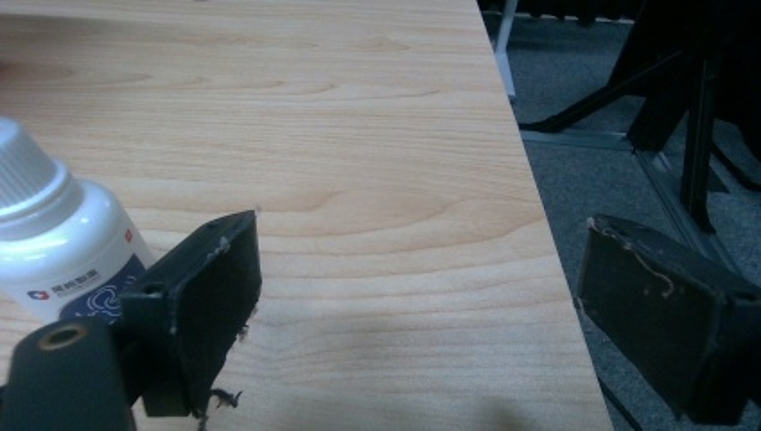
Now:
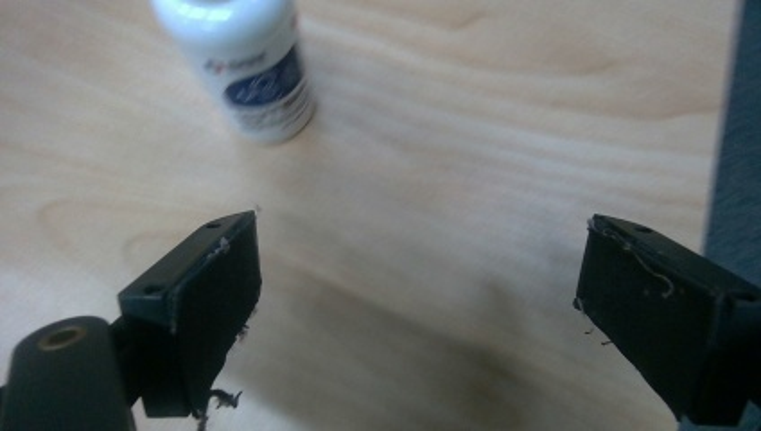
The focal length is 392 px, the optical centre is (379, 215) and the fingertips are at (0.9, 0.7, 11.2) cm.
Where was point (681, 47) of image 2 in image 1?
[497, 180]
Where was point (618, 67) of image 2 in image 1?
[454, 205]
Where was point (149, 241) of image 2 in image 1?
out of view
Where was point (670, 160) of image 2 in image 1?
[524, 266]
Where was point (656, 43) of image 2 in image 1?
[477, 182]
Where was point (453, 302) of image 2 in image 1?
out of view
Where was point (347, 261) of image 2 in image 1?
out of view
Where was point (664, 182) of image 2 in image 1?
[527, 285]
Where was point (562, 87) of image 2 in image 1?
[414, 232]
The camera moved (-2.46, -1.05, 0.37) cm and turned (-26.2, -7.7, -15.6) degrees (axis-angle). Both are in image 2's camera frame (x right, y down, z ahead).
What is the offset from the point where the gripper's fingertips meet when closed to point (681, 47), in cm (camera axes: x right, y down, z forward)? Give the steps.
Match in image 1: (497, 180)
Lens distortion: small
Corrected for the turn = (497, 180) rotated by (26.2, 7.7, 15.6) degrees = (614, 23)
Disparity in x = 614 − 681 = -67 px
Pixels from centre = 614 − 379 = 235 px
Depth = (focal length × move right − pixels from centre × move ahead) ÷ disparity = (392 × (-2.46) − 235 × 0.37) ÷ (-67) = (-964.32 − 86.95) ÷ (-67) = -1051.27 ÷ (-67) = 15.7 cm
Right of the camera = (x − centre x) × depth ÷ focal length = (681 − 379) × 15.7 ÷ 392 = 12.1 cm
Down from the camera = (y − centre y) × depth ÷ focal length = (47 − 215) × 15.7 ÷ 392 = -6.7 cm
From the fingertips = (right, down, depth) − fingertips = (12.1, -6.7, 15.7) − (0.9, 0.7, 11.2) = (11.2, -7.4, 4.5) cm
Between the fingers? no
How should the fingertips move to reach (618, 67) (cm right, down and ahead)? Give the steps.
Match in image 1: (454, 205)
Lens distortion: small
Corrected for the turn = (454, 205) rotated by (26.2, 7.7, 15.6) degrees = (550, 41)
Disparity in x = 550 − 618 = -68 px
Pixels from centre = 550 − 379 = 171 px
Depth = (focal length × move right − pixels from centre × move ahead) ÷ disparity = (392 × (-2.46) − 171 × 0.37) ÷ (-68) = (-964.32 − 63.27) ÷ (-68) = -1027.59 ÷ (-68) = 15.1 cm
Right of the camera = (x − centre x) × depth ÷ focal length = (618 − 379) × 15.1 ÷ 392 = 9.2 cm
Down from the camera = (y − centre y) × depth ÷ focal length = (67 − 215) × 15.1 ÷ 392 = -5.7 cm
From the fingertips = (right, down, depth) − fingertips = (9.2, -5.7, 15.1) − (0.9, 0.7, 11.2) = (8.3, -6.4, 3.9) cm
Between the fingers? no
